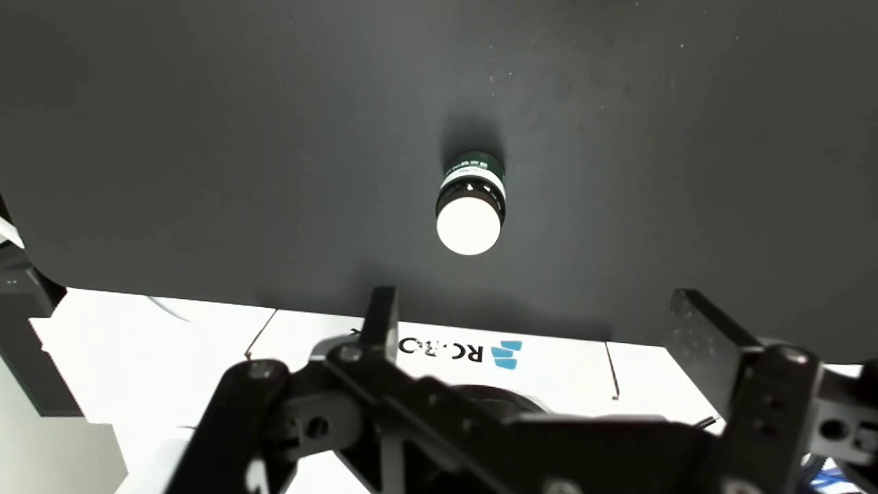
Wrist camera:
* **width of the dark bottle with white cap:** 0.059 metres
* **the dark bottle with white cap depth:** 0.414 metres
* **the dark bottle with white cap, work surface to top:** 0.122 metres
